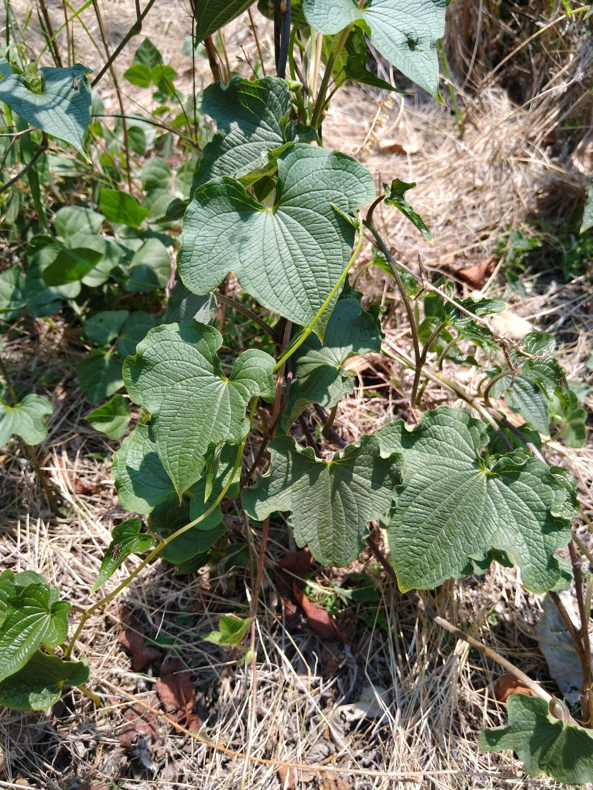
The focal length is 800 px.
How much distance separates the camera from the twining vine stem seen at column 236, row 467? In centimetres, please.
It's 47.2 centimetres away.

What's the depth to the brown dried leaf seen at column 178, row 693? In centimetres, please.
I'd estimate 52.1 centimetres.

